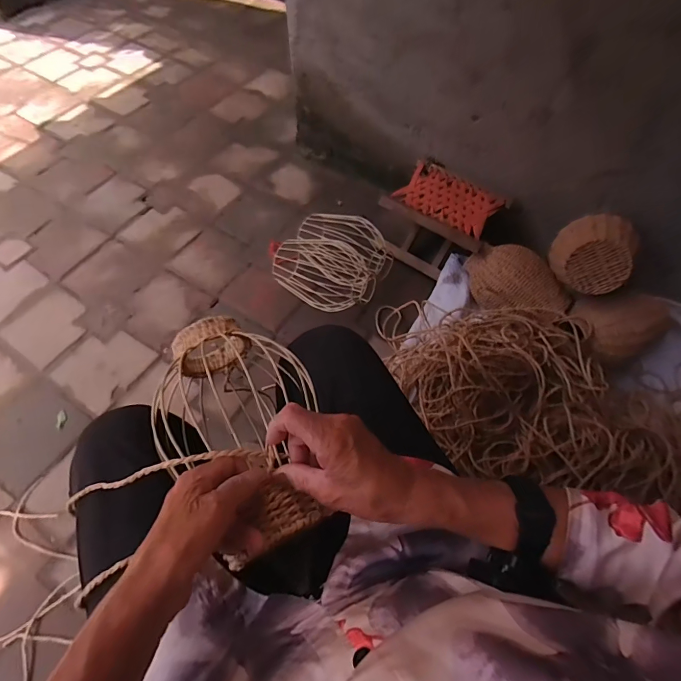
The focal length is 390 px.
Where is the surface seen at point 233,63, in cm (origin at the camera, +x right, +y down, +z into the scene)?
(-45.9, -118.3, 166.7)

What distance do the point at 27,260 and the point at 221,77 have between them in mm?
1068

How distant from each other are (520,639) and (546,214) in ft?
3.454

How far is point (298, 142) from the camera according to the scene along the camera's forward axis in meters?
1.366

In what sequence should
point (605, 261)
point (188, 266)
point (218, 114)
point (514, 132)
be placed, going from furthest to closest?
1. point (218, 114)
2. point (188, 266)
3. point (514, 132)
4. point (605, 261)

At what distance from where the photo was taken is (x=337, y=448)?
0.304 meters

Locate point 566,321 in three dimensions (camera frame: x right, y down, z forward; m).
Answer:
(0.522, -0.043, 0.902)

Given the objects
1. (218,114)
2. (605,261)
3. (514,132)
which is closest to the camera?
(605,261)

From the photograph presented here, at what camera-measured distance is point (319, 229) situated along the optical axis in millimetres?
1049

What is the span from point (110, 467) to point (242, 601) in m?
0.173

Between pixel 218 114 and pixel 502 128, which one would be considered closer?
pixel 502 128

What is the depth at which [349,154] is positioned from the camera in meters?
1.281

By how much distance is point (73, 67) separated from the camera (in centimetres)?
170.9

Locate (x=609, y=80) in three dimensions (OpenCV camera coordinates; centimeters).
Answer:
(70.6, -68.1, 102.3)

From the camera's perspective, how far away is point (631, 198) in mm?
1134

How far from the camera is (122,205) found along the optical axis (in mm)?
1250

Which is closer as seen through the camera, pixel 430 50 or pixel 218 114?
pixel 430 50

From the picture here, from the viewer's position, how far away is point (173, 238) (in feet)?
3.903

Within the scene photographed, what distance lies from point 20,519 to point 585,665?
0.986 metres

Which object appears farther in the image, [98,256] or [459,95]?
[98,256]

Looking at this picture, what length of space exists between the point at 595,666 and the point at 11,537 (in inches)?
38.99

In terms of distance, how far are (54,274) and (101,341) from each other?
11.34 inches

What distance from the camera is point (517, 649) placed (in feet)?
0.695
